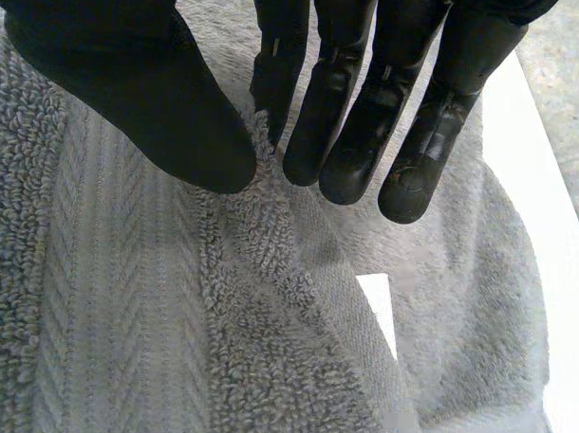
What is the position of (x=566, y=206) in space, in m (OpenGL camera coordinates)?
(0.357, 0.013, -0.477)

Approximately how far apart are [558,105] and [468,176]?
41.2 cm

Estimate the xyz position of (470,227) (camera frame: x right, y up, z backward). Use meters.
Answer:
(0.112, -0.007, -0.230)

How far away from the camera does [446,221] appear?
0.224 metres

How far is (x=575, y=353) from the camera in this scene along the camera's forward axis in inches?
13.12

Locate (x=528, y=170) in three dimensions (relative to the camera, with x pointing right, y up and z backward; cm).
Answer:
(27.0, 5.3, -41.9)

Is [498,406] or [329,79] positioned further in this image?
[498,406]

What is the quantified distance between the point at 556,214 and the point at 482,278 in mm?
295

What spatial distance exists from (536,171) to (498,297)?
0.295 m

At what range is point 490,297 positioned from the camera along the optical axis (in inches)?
8.47

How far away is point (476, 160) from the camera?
0.251m

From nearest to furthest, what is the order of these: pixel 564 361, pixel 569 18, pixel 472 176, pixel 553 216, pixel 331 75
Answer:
pixel 331 75
pixel 472 176
pixel 564 361
pixel 553 216
pixel 569 18

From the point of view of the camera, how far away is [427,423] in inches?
6.69

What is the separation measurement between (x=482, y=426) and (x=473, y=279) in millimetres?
76

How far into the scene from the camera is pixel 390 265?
191 millimetres

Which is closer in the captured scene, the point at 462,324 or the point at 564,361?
the point at 462,324

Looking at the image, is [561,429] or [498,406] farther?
[561,429]

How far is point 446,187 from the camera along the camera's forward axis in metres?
0.234

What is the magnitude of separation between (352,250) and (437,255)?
60 mm

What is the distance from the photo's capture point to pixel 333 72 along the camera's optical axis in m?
0.131

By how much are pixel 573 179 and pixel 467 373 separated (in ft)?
1.478

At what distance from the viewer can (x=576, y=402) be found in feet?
0.992

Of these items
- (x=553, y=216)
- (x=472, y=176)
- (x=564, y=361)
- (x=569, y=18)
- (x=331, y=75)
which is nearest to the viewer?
(x=331, y=75)
